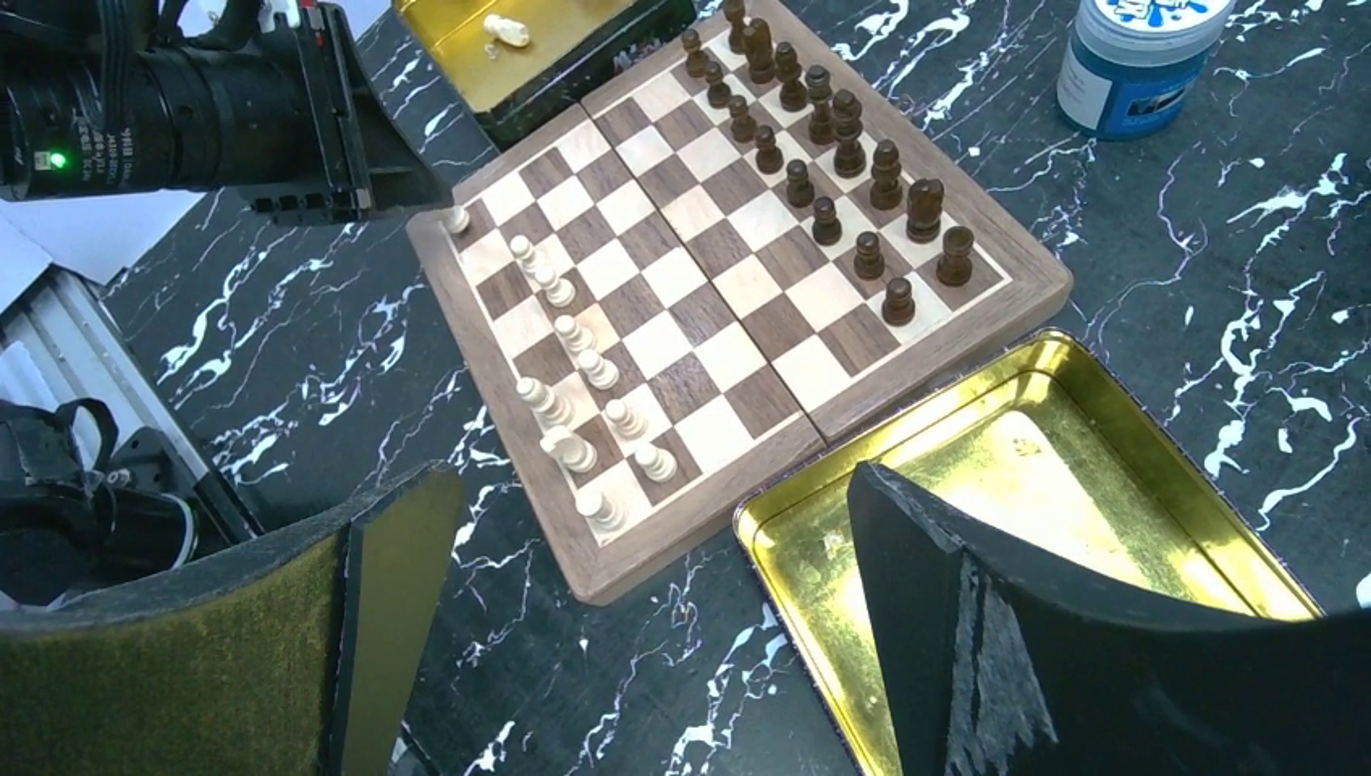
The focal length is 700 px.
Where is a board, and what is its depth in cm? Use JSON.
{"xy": [558, 194], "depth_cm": 43.9}
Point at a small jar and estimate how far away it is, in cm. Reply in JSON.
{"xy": [1145, 41], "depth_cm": 32.4}
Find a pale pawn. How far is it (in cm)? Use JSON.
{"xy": [563, 445], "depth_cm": 33.9}
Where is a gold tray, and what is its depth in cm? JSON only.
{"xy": [1030, 443], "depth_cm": 32.9}
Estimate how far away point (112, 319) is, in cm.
55.7
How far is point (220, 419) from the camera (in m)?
0.484
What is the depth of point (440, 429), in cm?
43.0
